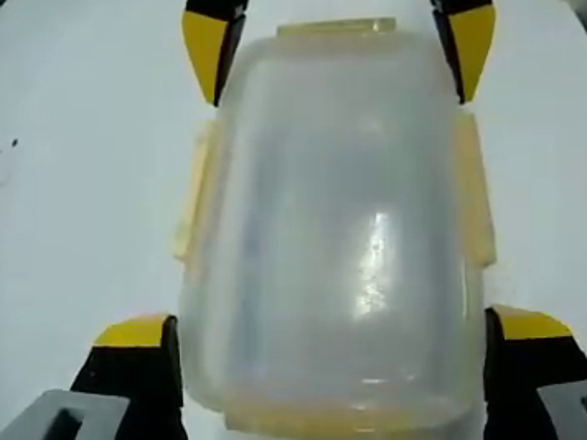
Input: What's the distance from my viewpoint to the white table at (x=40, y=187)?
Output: 26.5 cm
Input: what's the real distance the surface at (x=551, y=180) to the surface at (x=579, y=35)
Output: 16.5 cm
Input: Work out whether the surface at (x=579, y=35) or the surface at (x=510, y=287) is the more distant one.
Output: The surface at (x=579, y=35)
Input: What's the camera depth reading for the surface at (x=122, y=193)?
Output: 23.9 cm
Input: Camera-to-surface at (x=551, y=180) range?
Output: 17.5 cm
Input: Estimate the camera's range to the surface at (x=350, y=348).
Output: 15.3 cm
